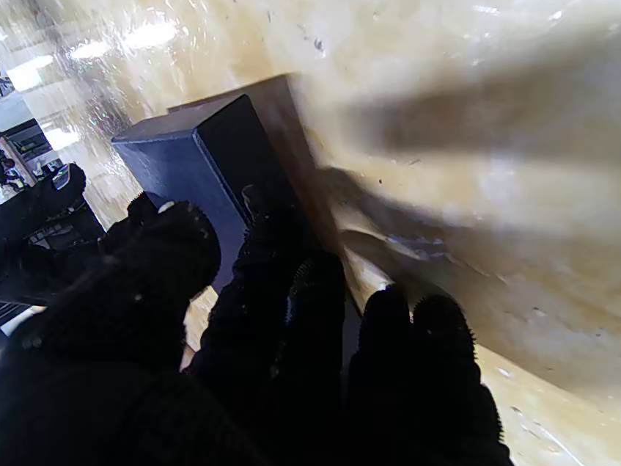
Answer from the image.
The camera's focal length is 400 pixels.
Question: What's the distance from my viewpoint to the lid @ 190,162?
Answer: 15.2 cm

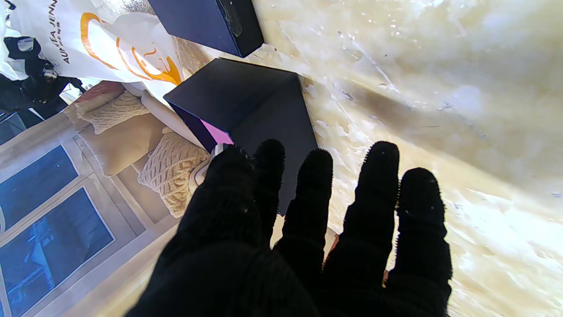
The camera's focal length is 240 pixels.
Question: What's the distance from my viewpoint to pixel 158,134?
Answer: 73.2 cm

